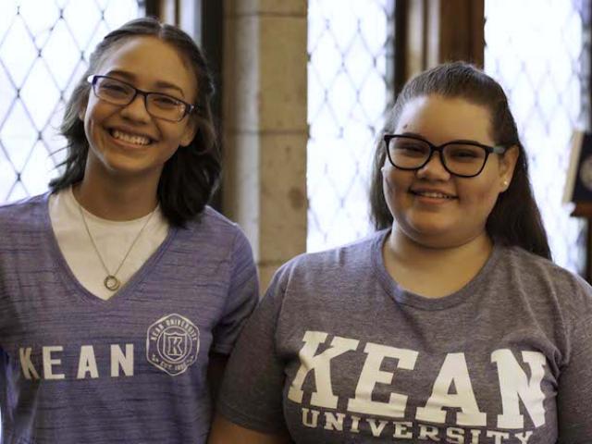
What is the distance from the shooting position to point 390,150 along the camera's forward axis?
1.87m

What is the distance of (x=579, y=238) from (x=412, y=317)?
2.48m

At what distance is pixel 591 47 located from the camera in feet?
13.4

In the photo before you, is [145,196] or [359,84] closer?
[145,196]

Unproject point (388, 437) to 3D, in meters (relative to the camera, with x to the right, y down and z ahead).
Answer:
(0.14, 0.34, 1.79)

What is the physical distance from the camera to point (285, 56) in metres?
2.89

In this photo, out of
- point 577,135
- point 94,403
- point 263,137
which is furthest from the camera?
point 577,135

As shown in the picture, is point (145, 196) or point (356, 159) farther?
point (356, 159)

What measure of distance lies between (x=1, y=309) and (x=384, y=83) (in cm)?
186

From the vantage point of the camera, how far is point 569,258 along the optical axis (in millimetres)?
4145

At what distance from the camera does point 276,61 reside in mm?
2877

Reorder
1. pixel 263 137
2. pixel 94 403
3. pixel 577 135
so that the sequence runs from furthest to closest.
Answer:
pixel 577 135 > pixel 263 137 > pixel 94 403

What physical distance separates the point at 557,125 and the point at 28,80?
2040 mm

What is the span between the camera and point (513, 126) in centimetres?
191

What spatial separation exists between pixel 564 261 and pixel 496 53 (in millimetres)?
843

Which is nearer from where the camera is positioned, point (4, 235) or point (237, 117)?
point (4, 235)

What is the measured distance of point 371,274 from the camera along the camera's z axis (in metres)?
1.92

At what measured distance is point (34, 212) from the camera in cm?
191

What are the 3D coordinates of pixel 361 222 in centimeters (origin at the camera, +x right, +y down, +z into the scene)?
(19, 0, 336)

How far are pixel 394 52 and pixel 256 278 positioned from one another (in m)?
1.56

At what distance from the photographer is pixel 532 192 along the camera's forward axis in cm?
199

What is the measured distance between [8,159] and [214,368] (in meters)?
0.85

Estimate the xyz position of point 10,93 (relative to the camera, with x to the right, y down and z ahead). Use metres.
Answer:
(-0.65, -0.29, 2.62)
